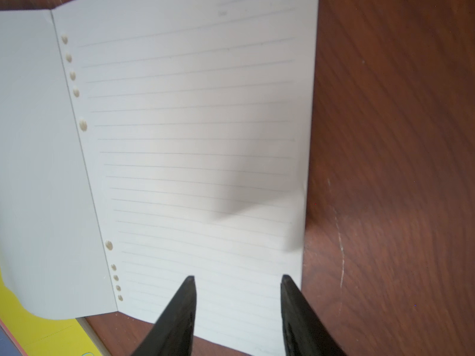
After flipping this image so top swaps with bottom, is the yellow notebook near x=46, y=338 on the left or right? left
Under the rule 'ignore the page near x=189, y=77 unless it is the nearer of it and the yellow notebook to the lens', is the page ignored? no
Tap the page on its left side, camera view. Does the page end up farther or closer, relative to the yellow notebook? farther
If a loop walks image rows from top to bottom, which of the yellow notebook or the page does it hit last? the yellow notebook
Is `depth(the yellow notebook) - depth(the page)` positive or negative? positive
